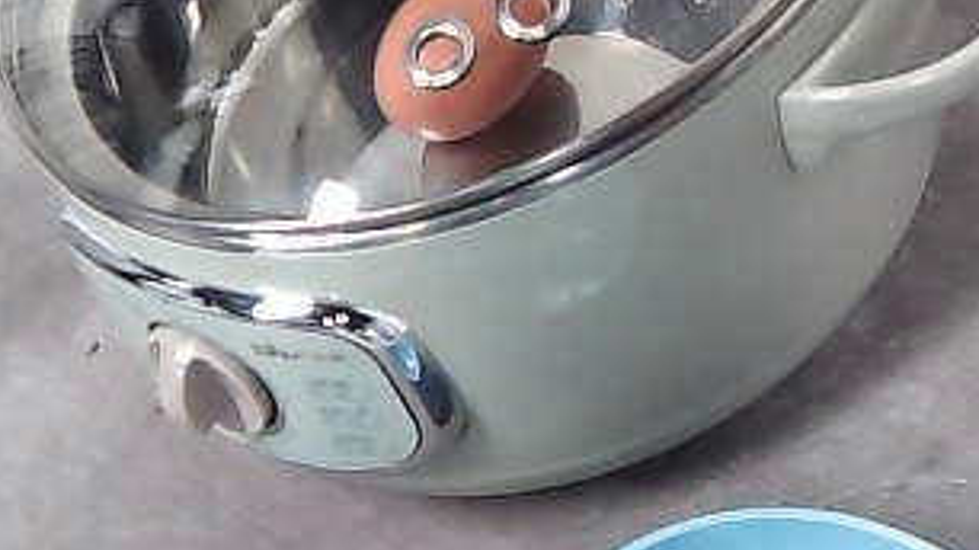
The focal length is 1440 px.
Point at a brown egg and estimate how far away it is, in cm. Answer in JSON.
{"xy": [462, 43], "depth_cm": 31.4}
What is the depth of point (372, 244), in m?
0.316
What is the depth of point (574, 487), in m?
0.419
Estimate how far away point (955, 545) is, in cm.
37.1
